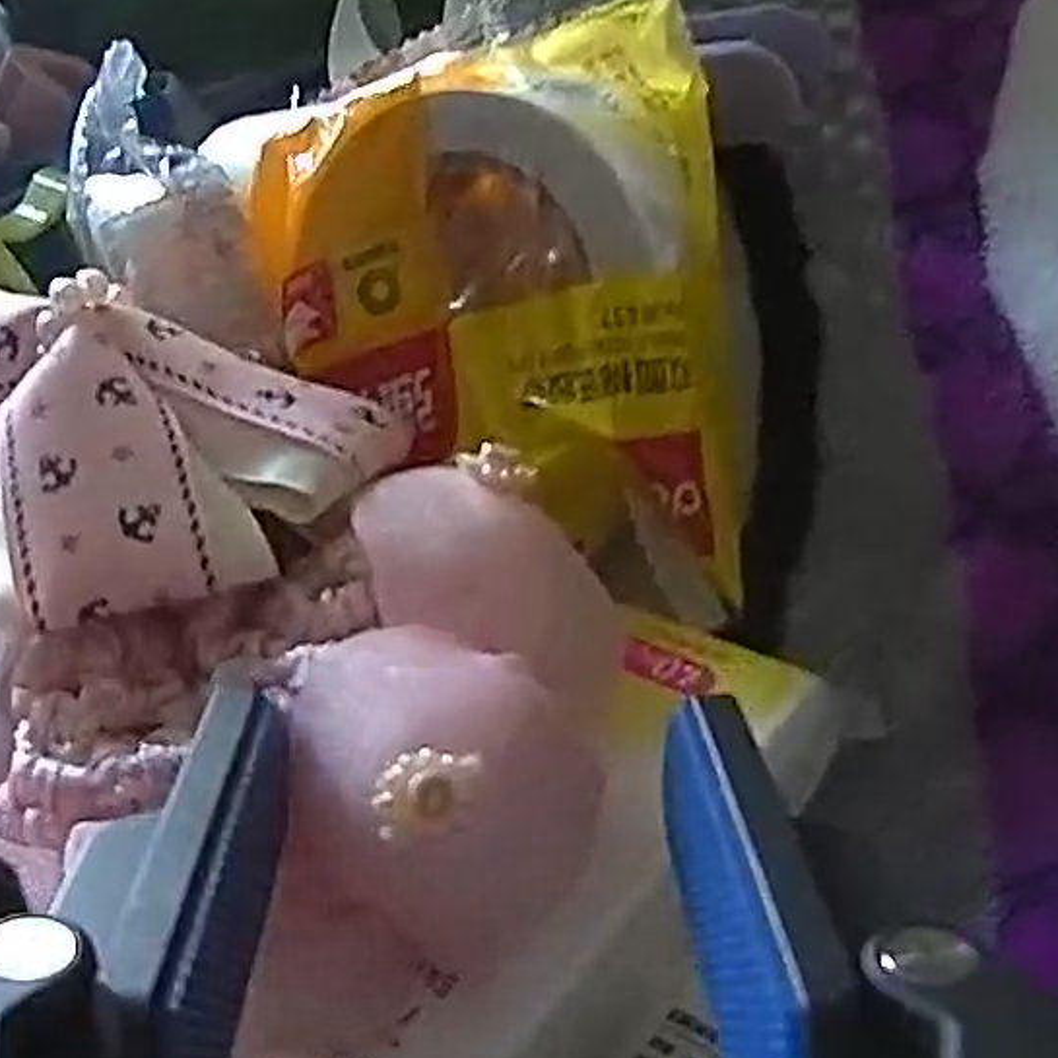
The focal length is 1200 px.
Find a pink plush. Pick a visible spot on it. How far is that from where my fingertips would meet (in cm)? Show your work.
Where the fingertips would meet: at (488, 753), depth ≈ 12.9 cm
Pink plush: at (474, 565), depth ≈ 13.2 cm
Ahead = object depth - fingertip depth = 13.2 - 12.9 = 0.3 cm
Right of the fingertips ≈ -0.2 cm
Down from the fingertips ≈ -2.1 cm
Total distance = sqrt(ahead^2 + right^2 + down^2) = sqrt(0.3^2 + (-0.2)^2 + (-2.1)^2) = 2.1 cm
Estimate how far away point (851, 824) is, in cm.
14.3
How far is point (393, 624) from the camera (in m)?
0.130
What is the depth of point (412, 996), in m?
0.112
